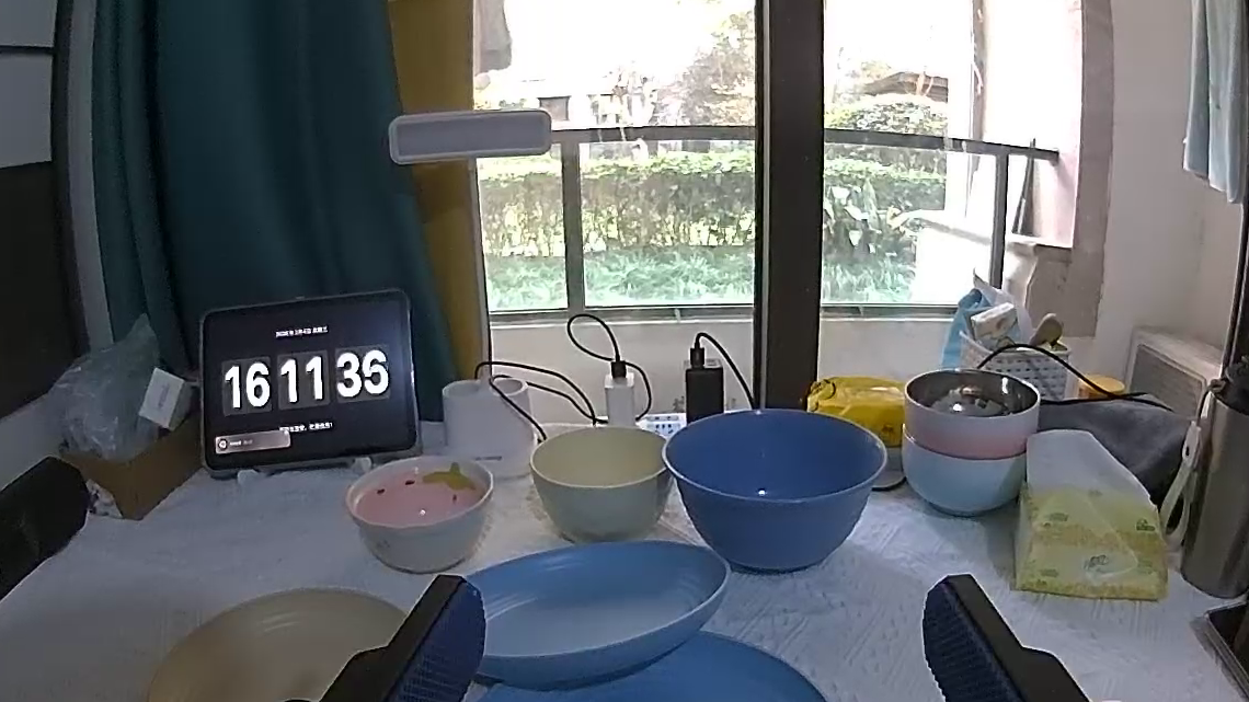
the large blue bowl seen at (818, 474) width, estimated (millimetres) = 128
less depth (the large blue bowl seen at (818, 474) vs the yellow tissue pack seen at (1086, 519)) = yellow tissue pack
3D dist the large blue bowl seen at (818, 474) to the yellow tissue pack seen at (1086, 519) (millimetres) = 222
